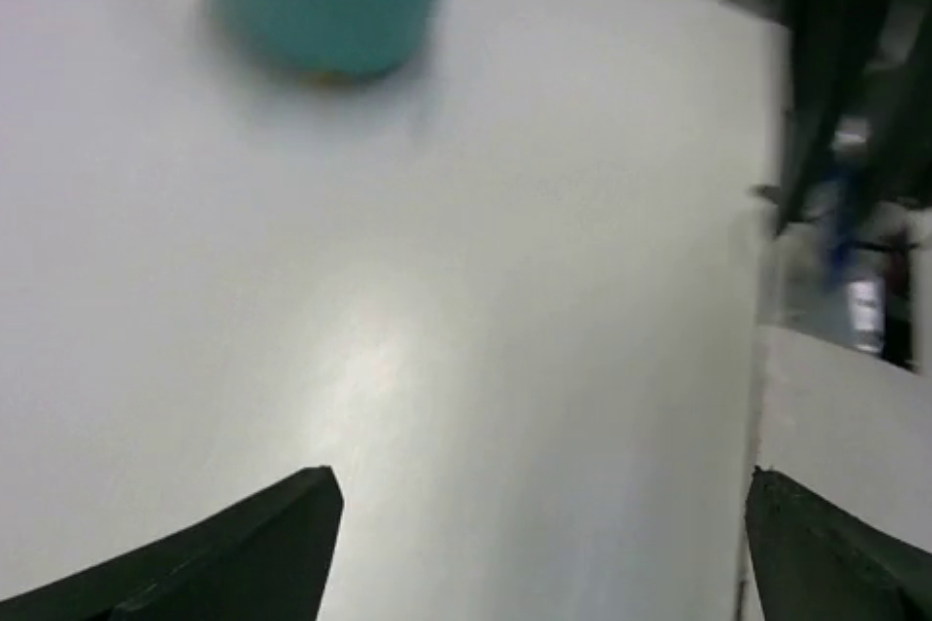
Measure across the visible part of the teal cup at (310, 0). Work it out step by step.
Physical size ~ 13.5 cm
Endpoints: (216, 0), (436, 0)
Size in the image = 436 - 216 = 220 px
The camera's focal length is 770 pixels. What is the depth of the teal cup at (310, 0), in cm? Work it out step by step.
Distance = focal length * physical size / size in the image = 770 * 13.5 / 220 = 47.2 cm
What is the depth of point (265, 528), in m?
0.116
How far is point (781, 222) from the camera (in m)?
0.212
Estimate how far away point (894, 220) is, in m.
0.539
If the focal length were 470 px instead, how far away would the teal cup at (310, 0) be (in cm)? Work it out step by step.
Distance = focal length * physical size / size in the image = 470 * 13.5 / 220 = 28.8 cm
